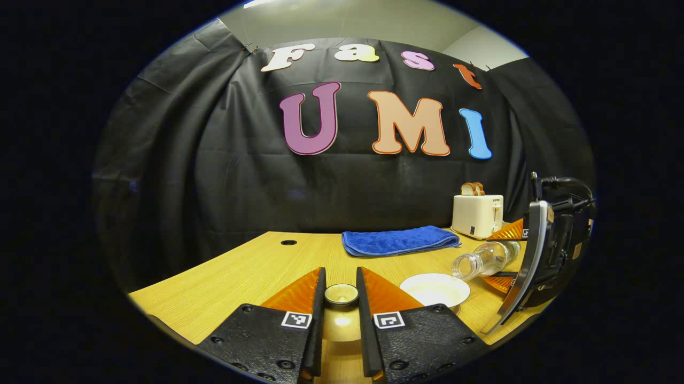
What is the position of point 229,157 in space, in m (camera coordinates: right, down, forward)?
(-0.431, -0.169, 0.549)

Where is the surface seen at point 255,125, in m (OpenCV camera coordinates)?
(-0.348, -0.326, 0.582)

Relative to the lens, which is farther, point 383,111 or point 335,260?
point 383,111

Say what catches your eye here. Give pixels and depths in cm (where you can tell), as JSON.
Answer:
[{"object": "folded blue towel", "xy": [398, 241], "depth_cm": 43.1}, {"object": "clear water bottle", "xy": [483, 260]}, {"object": "white toaster", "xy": [477, 215], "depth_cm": 41.0}, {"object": "open teacup", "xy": [434, 289], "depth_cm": 19.5}, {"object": "teacup lid", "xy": [341, 295], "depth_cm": 10.4}, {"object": "wooden table", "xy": [251, 266], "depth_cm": 29.8}]

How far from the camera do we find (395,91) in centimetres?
57.1

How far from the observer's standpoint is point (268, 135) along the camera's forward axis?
0.601 meters

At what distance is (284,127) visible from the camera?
0.604 meters

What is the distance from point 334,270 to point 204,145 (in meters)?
0.663

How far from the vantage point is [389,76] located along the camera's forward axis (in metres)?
0.571

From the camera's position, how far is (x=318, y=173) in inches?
24.50

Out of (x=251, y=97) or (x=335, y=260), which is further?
(x=251, y=97)

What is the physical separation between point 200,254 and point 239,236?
0.206m

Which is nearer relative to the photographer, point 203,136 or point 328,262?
point 328,262

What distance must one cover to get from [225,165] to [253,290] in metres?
0.544

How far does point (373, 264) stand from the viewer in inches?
13.57

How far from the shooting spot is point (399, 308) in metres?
0.077

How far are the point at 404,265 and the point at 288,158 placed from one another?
22.08 inches

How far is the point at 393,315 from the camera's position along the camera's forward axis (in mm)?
64
